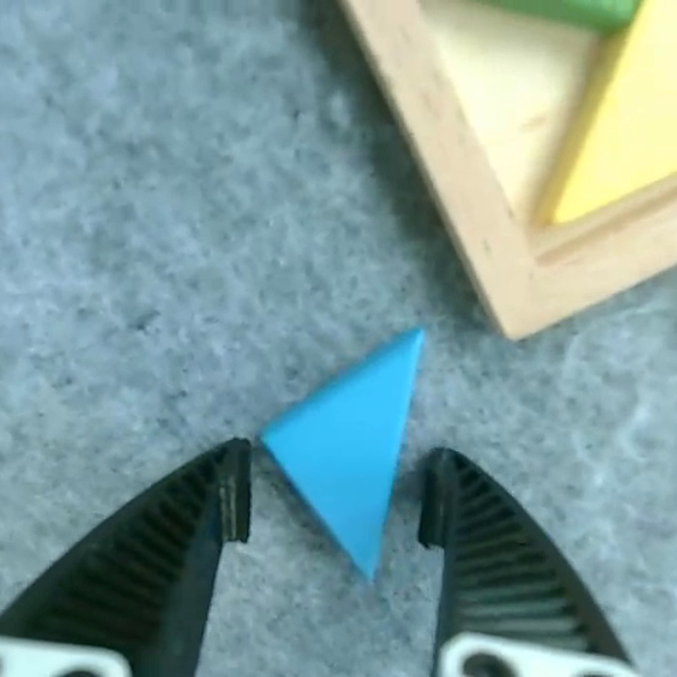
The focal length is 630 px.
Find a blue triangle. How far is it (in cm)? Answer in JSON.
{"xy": [349, 443], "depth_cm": 11.1}
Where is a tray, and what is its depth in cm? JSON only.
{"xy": [467, 185], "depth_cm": 10.0}
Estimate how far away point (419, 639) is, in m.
0.125
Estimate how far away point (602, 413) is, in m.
0.114
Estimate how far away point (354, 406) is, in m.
0.110
